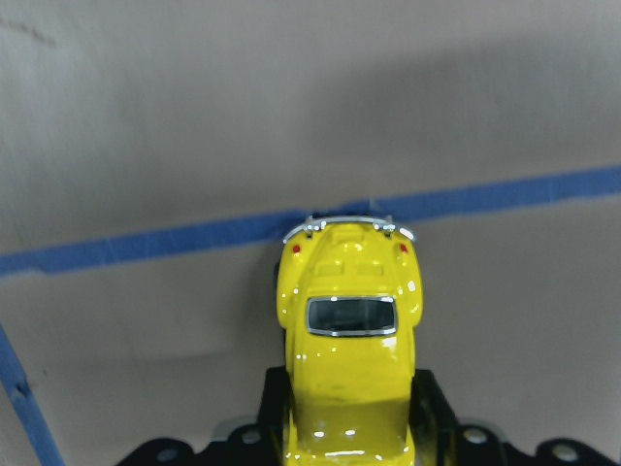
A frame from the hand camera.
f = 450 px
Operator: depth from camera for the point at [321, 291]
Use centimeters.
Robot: 13.6 cm.
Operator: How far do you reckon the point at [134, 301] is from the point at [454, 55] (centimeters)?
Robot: 14.2 cm.
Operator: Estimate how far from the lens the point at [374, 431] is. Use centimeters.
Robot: 13.3 cm.
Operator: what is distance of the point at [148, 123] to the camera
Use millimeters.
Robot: 147 mm.
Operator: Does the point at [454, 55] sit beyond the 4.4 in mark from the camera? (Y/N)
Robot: Y.
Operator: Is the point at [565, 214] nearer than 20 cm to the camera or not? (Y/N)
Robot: Y.
